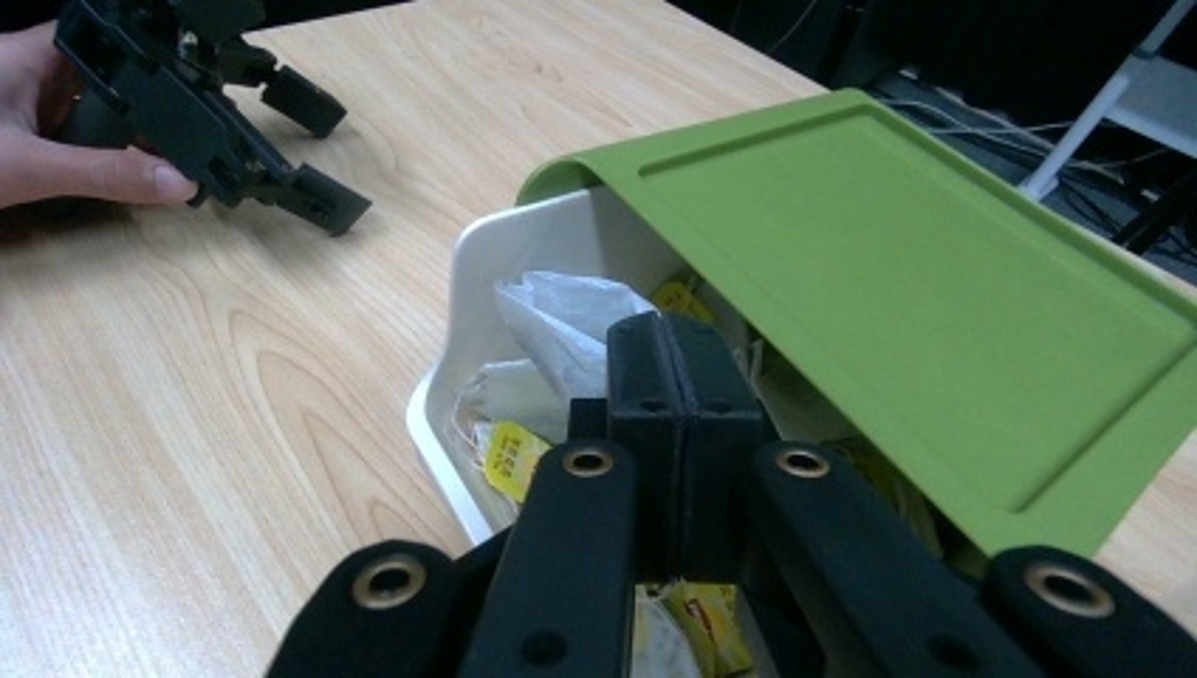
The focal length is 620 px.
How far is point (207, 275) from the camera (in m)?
0.287
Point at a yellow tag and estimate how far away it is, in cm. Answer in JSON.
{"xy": [518, 447], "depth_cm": 20.2}
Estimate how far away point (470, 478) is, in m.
0.182
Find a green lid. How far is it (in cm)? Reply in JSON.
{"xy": [992, 340], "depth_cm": 14.5}
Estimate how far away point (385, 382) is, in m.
0.262
